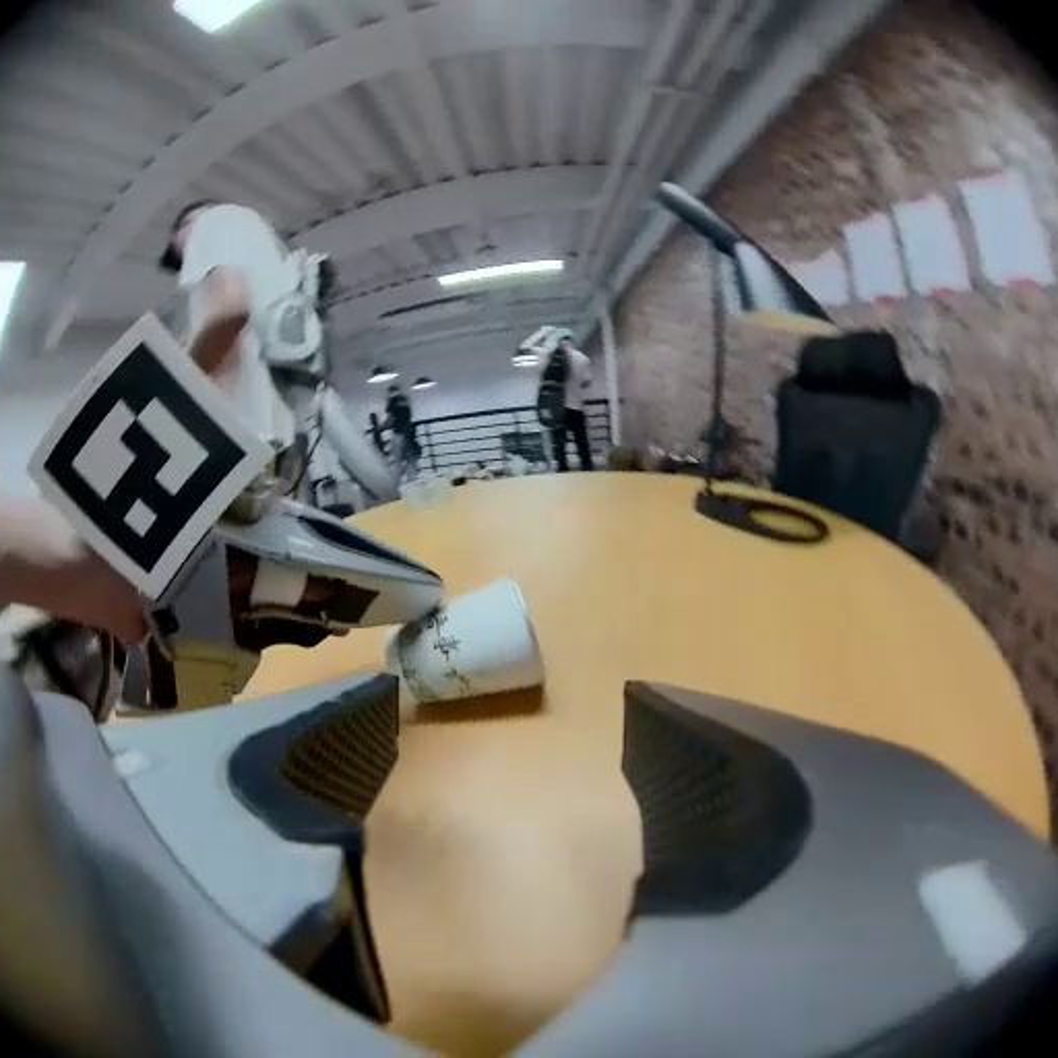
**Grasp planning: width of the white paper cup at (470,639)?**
6.0 centimeters.

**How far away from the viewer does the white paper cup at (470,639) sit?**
16.9 centimeters.

